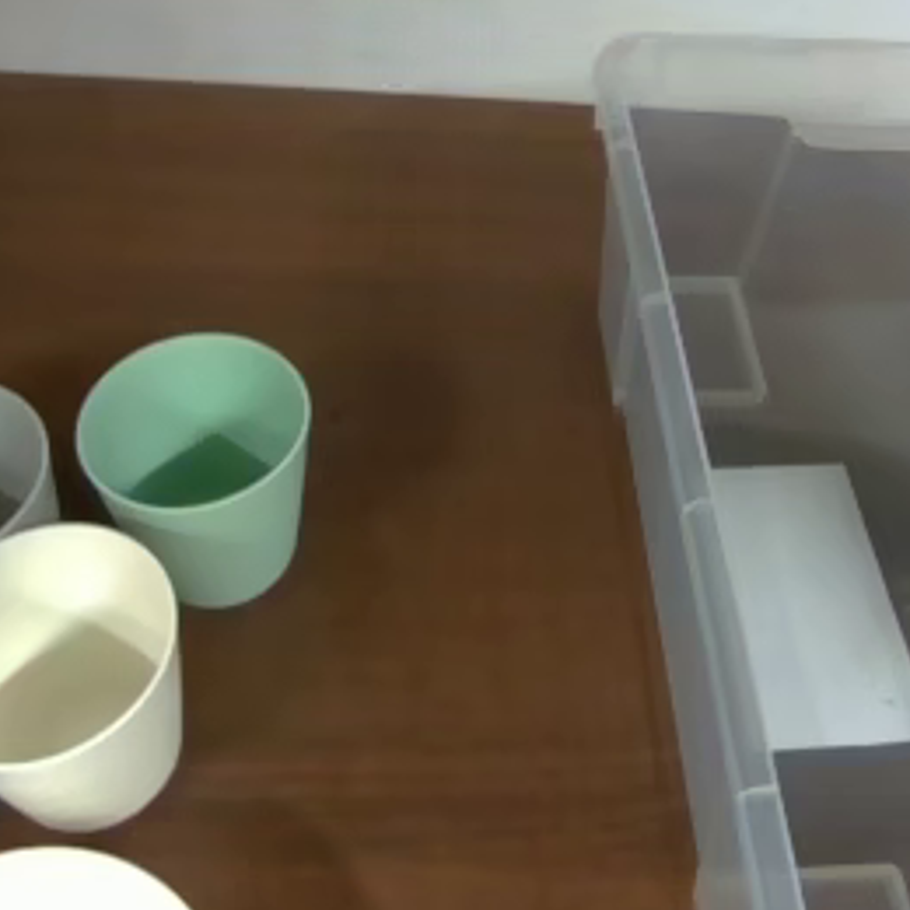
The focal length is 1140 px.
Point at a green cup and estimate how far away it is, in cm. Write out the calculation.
Pixel: (197, 407)
Edges: (194, 334), (194, 603)
Span in the image = 603 - 334 = 269 px
Real span ≈ 9.7 cm
Depth = focal length × real span / span in the image = 1140 × 9.7 / 269 = 41.1 cm
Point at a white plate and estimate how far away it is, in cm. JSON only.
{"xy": [57, 908], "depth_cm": 32.4}
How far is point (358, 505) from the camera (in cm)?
46.6
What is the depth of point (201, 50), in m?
0.636
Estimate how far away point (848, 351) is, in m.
0.547
